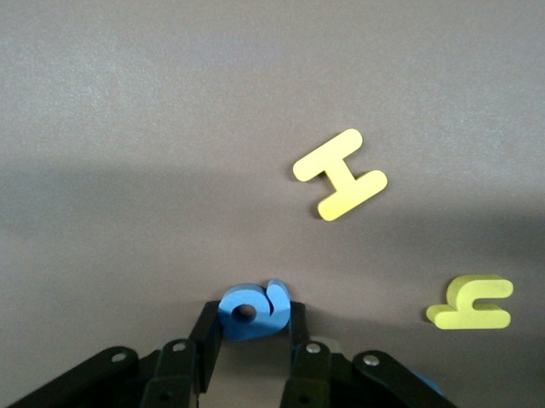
Please tell me the depth of the spot at (17, 261) as seen from the camera. Approximately 0.155 m
Estimate the camera's range to the spot at (197, 263). Approximately 0.153 m
What's the depth to the spot at (43, 144)? Approximately 0.147 m
Find the real distance, not the image one, between the spot at (43, 144) and the spot at (197, 263). Approximately 0.087 m
How far apart, point to point, are the spot at (17, 261) and the spot at (413, 57)? Approximately 0.203 m
The spot at (444, 40) is how far from the camera? Approximately 0.138 m
How far is it from the spot at (487, 342) over to the spot at (145, 332)? Approximately 0.164 m
Has the spot at (413, 57) got more than 0.3 m of space between it and the camera? Return a boolean. False
